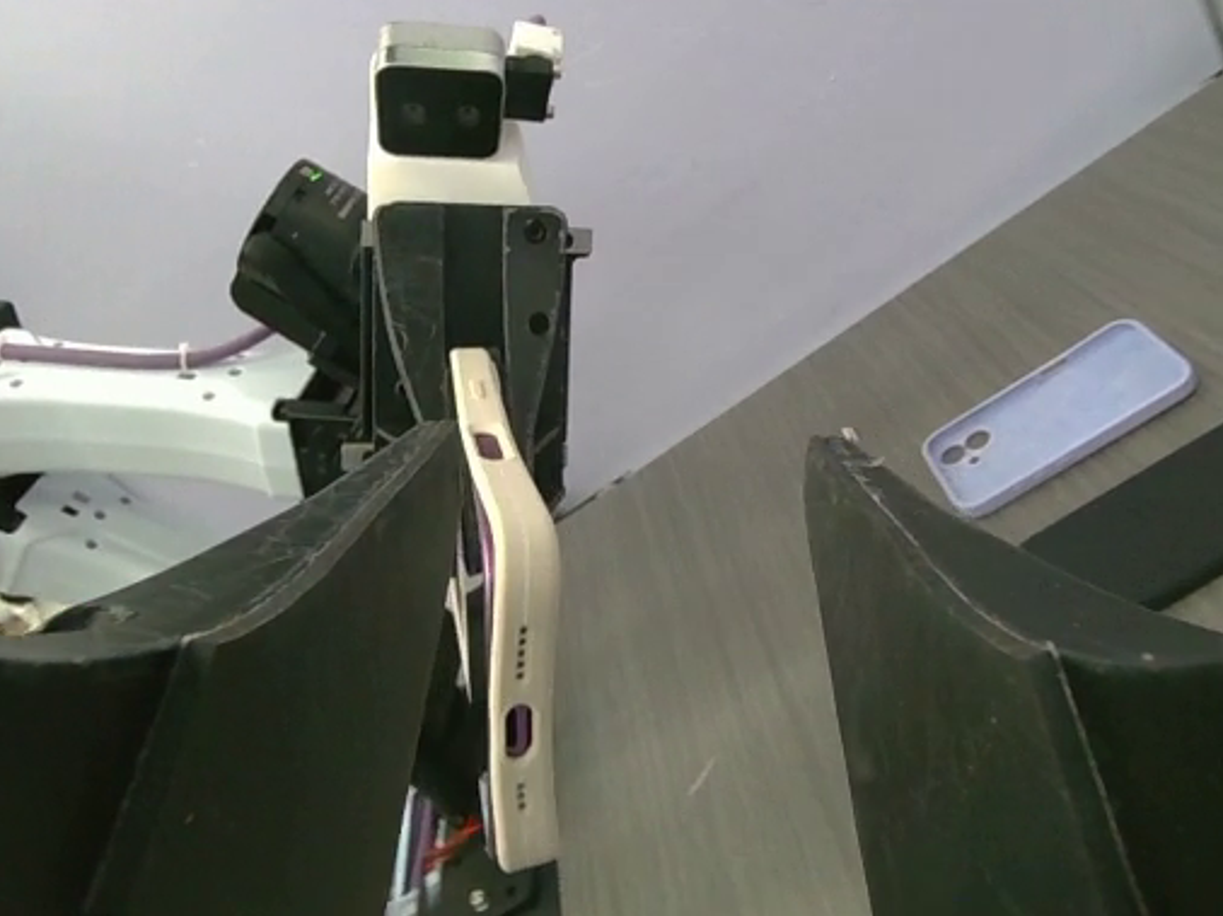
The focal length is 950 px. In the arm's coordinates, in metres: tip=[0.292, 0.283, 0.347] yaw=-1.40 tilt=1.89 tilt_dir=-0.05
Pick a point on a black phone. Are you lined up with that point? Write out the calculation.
Black phone: pixel (1219, 499)
Going straight down, the gripper lands: below the image
Error right in the image ~ 0.131 m
Error up in the image ~ 0.243 m
Image right, in the arm's axes = (cos(yaw), sin(yaw)) = (cos(-1.40), sin(-1.40)) = (0.170, -0.985)
Image up, in the arm's axes = (-sin(yaw), cos(yaw)) = (0.985, 0.170)
Move = error right * image right + error up * image up = 0.131 * (0.170, -0.985) + 0.243 * (0.985, 0.170) = (0.262, -0.088) m
Goal = tip + move = (0.292, 0.283) + (0.262, -0.088) = (0.554, 0.195) m
Distance to move = sqrt(0.262**2 + (-0.088)**2) = 0.276 m
Lined up (within 0.02 m)? 0.276 >= 0.02, so no
